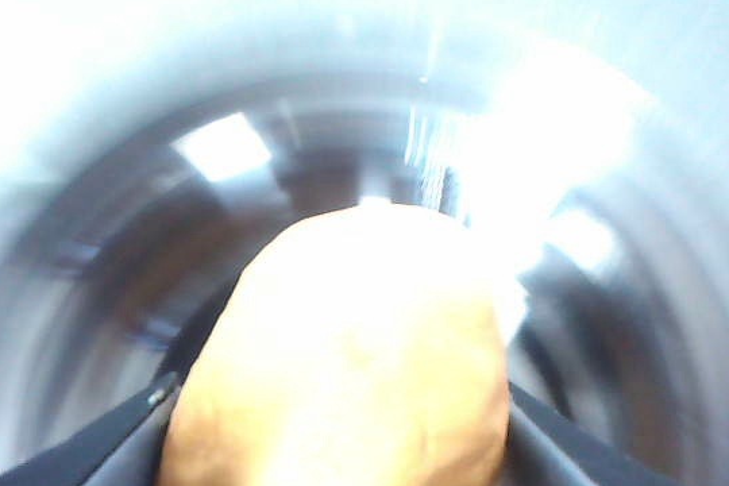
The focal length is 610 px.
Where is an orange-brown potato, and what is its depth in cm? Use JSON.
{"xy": [342, 412], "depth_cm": 9.6}
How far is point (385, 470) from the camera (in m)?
0.092
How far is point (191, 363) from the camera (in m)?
0.225
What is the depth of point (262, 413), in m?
0.098
